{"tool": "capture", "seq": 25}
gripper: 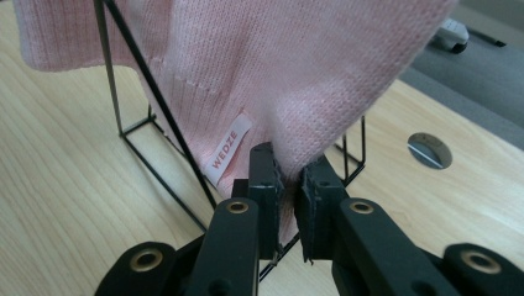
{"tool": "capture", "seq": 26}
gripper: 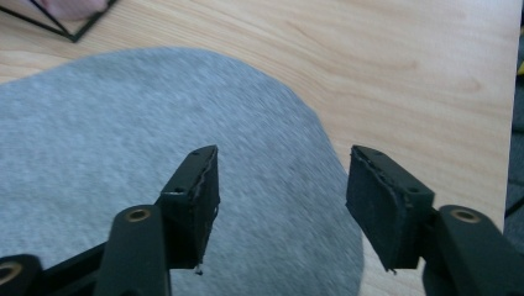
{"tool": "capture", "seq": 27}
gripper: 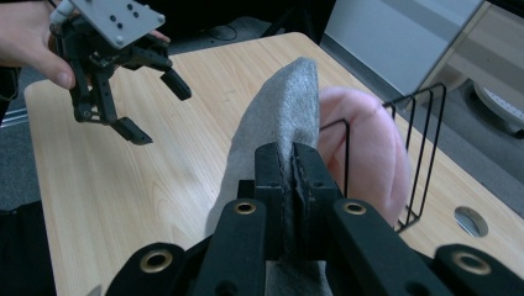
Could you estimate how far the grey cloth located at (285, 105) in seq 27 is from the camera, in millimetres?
122 mm
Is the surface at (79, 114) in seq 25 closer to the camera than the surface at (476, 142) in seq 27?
Yes
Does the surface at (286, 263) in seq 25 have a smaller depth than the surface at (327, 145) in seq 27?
Yes
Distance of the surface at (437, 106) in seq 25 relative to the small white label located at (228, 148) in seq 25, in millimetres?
313 mm
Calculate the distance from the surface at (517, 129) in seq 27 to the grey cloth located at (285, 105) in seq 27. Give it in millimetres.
1977 mm
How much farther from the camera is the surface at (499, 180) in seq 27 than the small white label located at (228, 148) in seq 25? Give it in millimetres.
1120 mm
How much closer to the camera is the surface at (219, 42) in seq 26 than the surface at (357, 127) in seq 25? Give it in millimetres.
108 mm
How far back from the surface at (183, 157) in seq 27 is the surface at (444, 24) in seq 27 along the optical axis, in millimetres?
797 mm
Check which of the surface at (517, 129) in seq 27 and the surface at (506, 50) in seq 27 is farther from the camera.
The surface at (517, 129) in seq 27
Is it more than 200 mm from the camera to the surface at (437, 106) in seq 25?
Yes
